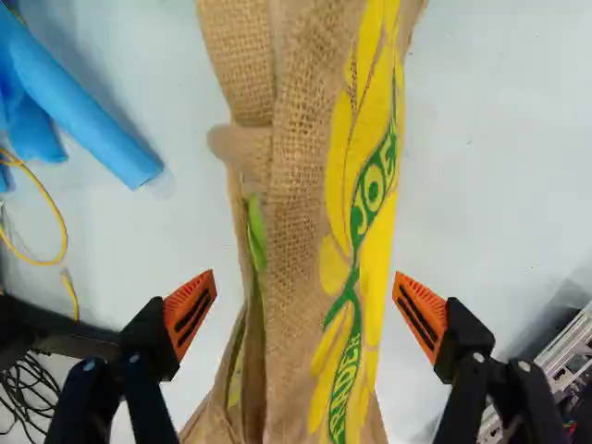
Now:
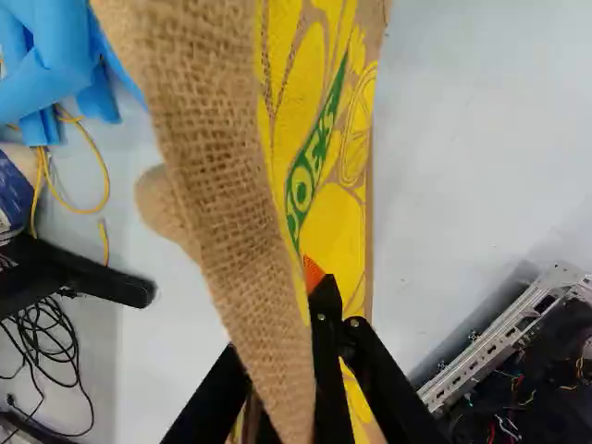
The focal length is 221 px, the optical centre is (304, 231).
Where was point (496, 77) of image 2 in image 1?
[518, 56]
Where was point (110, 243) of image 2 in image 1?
[77, 295]
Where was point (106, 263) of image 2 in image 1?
[77, 316]
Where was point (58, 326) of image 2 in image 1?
[40, 383]
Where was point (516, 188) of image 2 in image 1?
[555, 193]
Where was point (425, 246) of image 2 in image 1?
[445, 273]
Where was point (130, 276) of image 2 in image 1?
[104, 329]
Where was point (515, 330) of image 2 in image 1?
[565, 372]
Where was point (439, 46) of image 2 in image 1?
[442, 23]
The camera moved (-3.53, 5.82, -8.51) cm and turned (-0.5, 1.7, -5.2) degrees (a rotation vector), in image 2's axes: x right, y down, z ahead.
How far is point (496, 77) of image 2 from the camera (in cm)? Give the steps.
Match in image 1: (518, 56)
Lens distortion: too large to triangulate
Estimated depth ~ 37.3 cm
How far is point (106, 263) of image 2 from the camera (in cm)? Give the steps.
Match in image 1: (77, 316)
Lens distortion: too large to triangulate
Estimated depth ~ 54.3 cm
